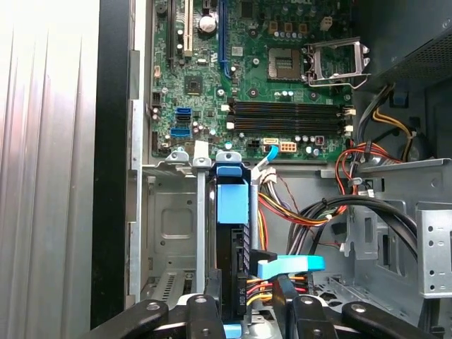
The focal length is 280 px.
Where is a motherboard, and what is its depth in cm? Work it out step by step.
Pixel: (237, 86)
Endpoints: (151, 75), (348, 81)
Apparent size = sqrt((348 - 151)**2 + (81 - 75)**2) = 197 px
True size ~ 24.2 cm
Depth = focal length * true size / apparent size = 280 * 24.2 / 197 = 34.4 cm
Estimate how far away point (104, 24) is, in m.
0.17
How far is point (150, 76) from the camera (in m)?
0.33
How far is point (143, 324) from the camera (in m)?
0.09
